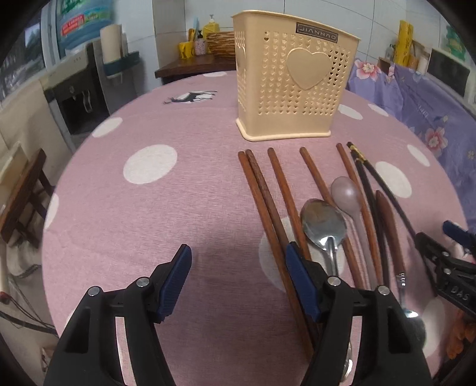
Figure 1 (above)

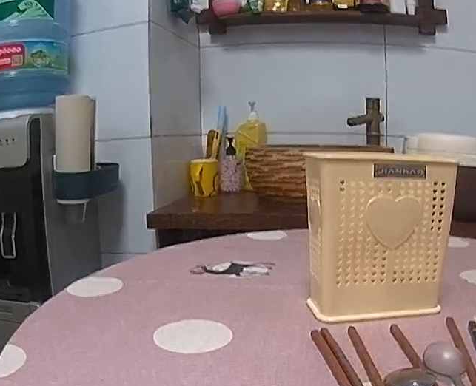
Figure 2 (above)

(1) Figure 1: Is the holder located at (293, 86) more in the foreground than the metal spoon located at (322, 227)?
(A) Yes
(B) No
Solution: B
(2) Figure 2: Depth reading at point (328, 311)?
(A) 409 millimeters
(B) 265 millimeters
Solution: A
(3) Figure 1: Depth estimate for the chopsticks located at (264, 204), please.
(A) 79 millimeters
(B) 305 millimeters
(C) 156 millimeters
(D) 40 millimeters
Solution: C
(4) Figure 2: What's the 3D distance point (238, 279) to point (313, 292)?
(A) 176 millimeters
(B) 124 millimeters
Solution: B
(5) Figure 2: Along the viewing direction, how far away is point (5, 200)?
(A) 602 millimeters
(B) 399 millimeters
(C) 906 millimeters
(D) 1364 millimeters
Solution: C
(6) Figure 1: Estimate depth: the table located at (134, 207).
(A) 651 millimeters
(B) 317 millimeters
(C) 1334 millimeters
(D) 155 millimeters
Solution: D
